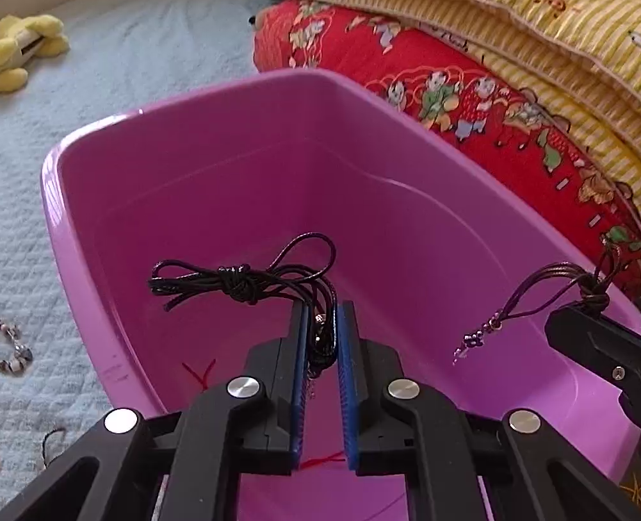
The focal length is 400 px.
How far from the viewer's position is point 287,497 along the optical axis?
271mm

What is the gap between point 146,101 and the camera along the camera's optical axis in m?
0.557

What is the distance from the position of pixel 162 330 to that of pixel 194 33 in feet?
2.320

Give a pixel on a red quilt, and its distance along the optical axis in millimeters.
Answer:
(481,105), 304 millimeters

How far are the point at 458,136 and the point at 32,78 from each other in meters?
0.783

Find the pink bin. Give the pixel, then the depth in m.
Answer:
(258, 143), 0.323 m

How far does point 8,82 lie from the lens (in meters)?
0.520

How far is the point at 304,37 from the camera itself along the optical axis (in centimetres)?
44.3

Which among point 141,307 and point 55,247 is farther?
point 141,307

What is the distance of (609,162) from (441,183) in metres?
0.146

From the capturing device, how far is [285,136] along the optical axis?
0.336 metres

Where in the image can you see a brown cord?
[545,291]

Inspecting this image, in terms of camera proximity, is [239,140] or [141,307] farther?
[141,307]

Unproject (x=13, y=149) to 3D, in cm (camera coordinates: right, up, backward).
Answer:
(-47.1, 15.2, -44.6)

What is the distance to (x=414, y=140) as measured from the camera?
0.908ft

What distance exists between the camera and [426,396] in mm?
80

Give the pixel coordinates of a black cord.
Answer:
[246,282]

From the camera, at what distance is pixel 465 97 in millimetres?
312

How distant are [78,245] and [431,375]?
314 mm

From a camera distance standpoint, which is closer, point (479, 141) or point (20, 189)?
point (479, 141)

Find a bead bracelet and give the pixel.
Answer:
(2, 348)

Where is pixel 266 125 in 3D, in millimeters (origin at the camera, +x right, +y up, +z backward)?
(-46, 113, -315)
